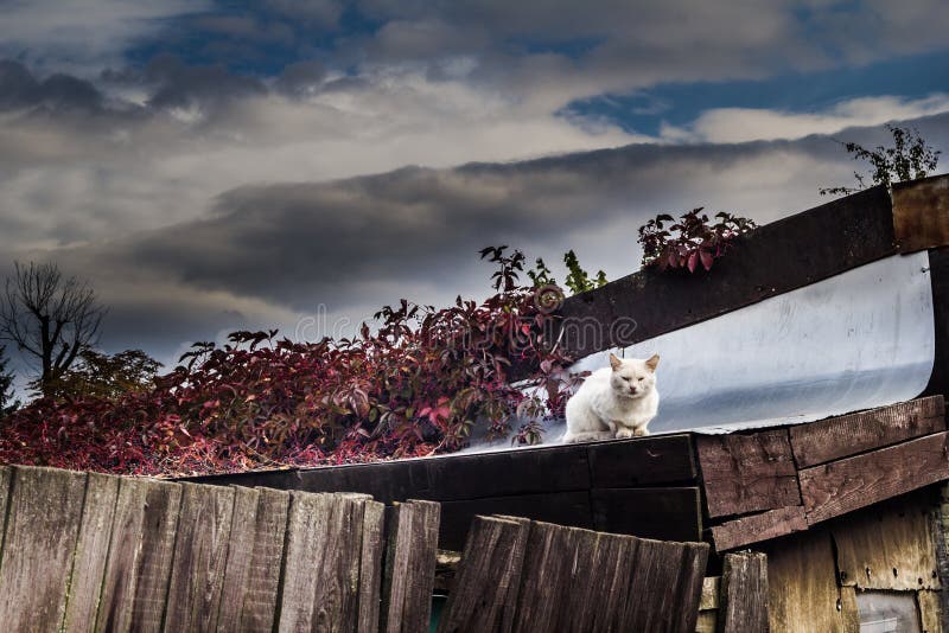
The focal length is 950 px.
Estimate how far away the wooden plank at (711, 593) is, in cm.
392.6
